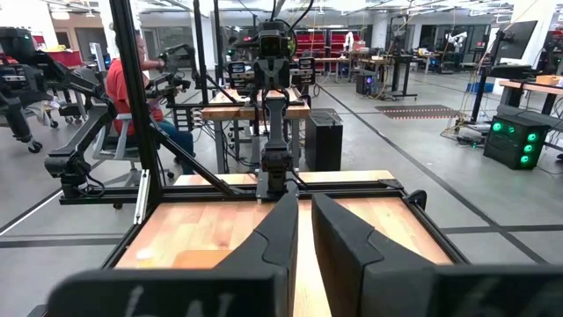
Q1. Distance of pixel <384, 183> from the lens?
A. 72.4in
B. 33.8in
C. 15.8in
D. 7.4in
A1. B

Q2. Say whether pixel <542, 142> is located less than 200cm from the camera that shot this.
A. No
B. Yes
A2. A

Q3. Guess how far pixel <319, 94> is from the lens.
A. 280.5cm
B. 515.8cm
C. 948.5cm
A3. B

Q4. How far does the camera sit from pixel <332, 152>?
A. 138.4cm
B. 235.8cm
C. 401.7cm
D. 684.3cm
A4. B

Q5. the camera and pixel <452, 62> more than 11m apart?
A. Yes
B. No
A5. B

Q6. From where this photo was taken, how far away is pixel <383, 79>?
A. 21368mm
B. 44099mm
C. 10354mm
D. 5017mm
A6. D

